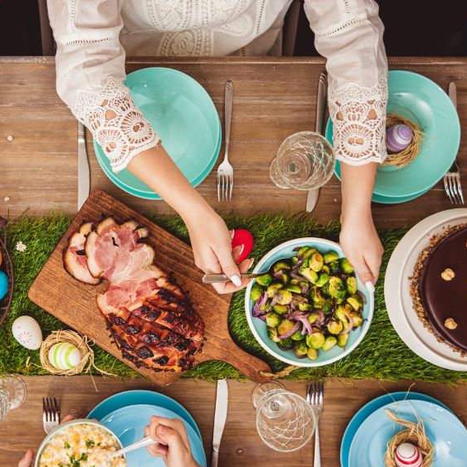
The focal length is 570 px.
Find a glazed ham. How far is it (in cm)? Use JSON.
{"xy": [137, 296], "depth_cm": 92.9}
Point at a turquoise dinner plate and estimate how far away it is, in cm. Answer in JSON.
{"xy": [435, 142], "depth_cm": 92.8}
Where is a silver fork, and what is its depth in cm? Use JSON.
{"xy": [225, 165], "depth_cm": 96.2}
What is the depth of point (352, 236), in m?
0.888
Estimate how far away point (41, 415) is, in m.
0.976
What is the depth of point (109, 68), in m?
0.829
